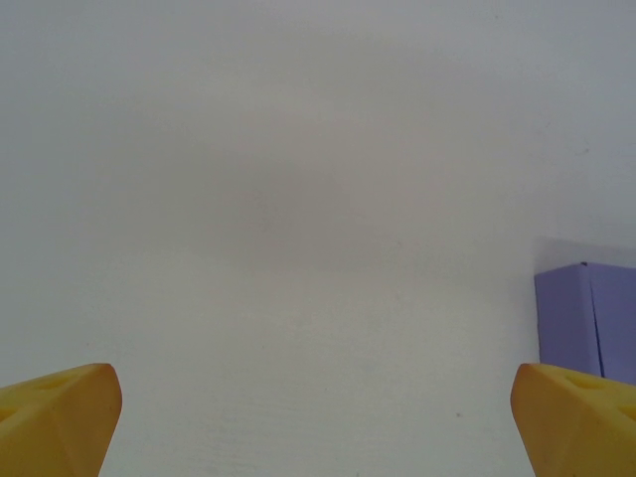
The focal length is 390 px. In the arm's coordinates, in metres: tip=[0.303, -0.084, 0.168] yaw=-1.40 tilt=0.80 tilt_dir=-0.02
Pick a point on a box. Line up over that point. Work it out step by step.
Box: pixel (586, 318)
Where the gripper would land: (273, 374)
Error right in the image: about 0.180 m
Error up in the image: about 0.031 m
Image right, in the arm's axes = (cos(yaw), sin(yaw)) = (cos(-1.40), sin(-1.40)) = (0.170, -0.985)
Image up, in the arm's axes = (-sin(yaw), cos(yaw)) = (0.985, 0.170)
Move = error right * image right + error up * image up = 0.180 * (0.170, -0.985) + 0.031 * (0.985, 0.170) = (0.061, -0.172) m
Target = tip + move = (0.303, -0.084) + (0.061, -0.172) = (0.364, -0.256) m
Length of the move = sqrt(0.061^2 + (-0.172)^2) = 0.182 m
Lined up already (within 0.02 m)? 0.182 >= 0.02, so no
